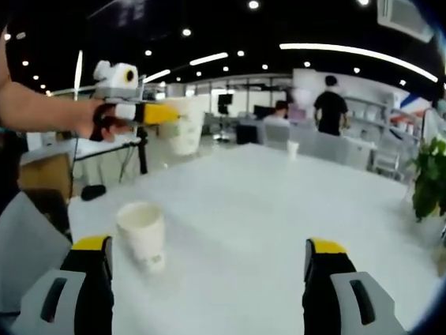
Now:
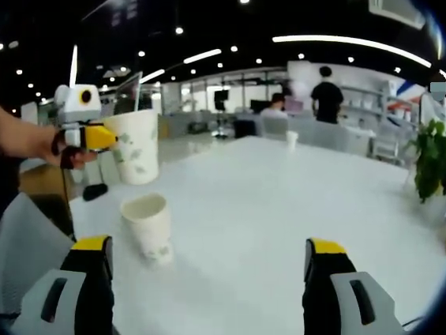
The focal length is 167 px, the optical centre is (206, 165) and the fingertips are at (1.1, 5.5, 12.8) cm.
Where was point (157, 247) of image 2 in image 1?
[150, 255]
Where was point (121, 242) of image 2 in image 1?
[117, 246]
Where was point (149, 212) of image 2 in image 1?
[143, 222]
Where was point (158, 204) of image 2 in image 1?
[152, 214]
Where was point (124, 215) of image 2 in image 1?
[119, 223]
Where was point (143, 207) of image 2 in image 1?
[137, 217]
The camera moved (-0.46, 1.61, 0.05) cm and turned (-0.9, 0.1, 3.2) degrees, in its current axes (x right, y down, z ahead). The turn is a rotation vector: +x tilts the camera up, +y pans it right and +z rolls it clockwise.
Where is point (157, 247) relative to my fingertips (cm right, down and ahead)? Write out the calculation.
Same point in image 1: (150, 255)
Lens distortion: too large to triangulate
Depth ≈ 22.2 cm
Right of the camera ≈ -7.4 cm
Down from the camera ≈ 12.2 cm
Offset = (right, down, depth) − fingertips = (-7.4, 12.2, 22.2) − (1.1, 5.5, 12.8) = (-8.5, 6.7, 9.4) cm
Between the fingers? no
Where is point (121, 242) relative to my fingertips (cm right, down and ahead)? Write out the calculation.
Same point in image 1: (117, 246)
Lens distortion: too large to triangulate
Depth ≈ 28.4 cm
Right of the camera ≈ -17.5 cm
Down from the camera ≈ 15.6 cm
Offset = (right, down, depth) − fingertips = (-17.5, 15.6, 28.4) − (1.1, 5.5, 12.8) = (-18.6, 10.1, 15.6) cm
Between the fingers? no
